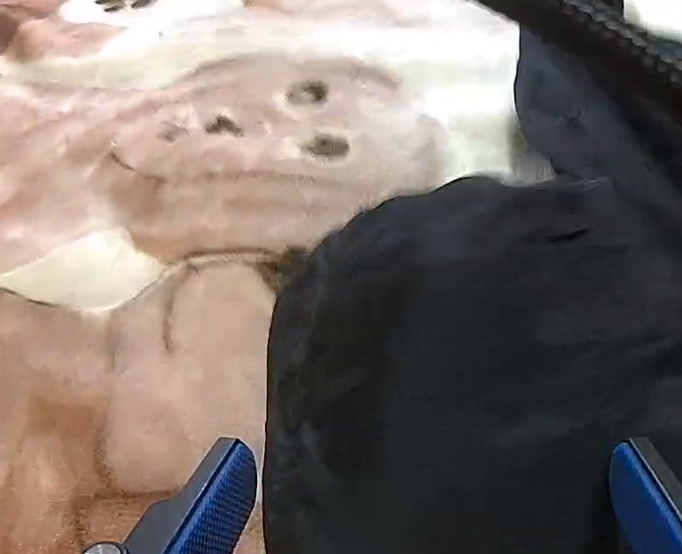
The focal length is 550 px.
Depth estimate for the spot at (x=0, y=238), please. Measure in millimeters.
The distance from the camera to the spot at (x=0, y=238) is 300 millimeters.
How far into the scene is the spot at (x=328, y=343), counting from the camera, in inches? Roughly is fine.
Looking through the camera, the spot at (x=328, y=343) is about 8 inches away.
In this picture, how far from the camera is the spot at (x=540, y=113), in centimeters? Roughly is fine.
The distance between the lens and the spot at (x=540, y=113) is 29 centimeters.
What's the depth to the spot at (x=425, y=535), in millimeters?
Along the camera's viewing axis, the spot at (x=425, y=535) is 148 millimeters out.
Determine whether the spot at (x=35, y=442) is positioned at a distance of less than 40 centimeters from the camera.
Yep.
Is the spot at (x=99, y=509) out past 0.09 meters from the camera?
Yep.
